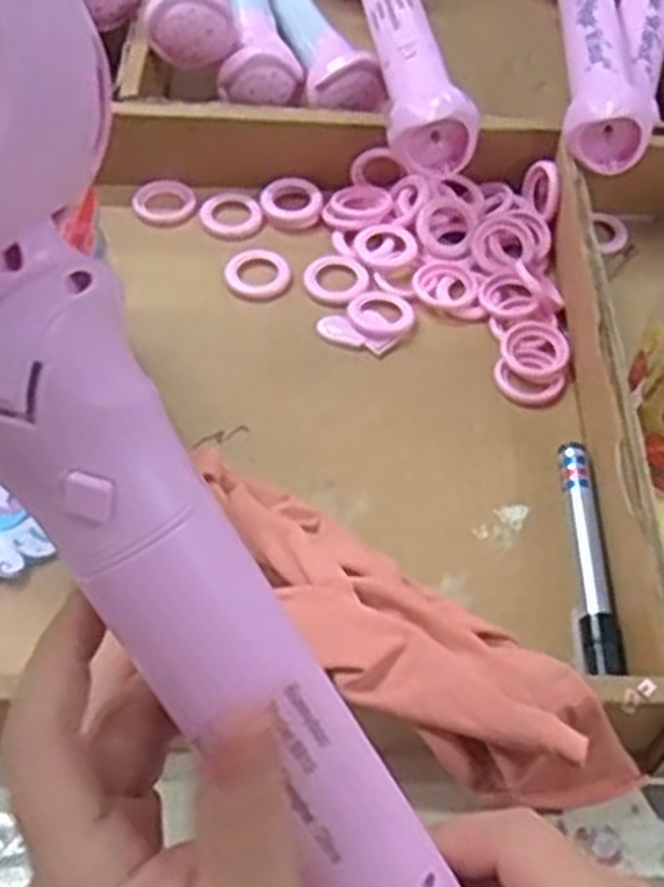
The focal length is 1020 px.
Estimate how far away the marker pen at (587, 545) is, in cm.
48.4
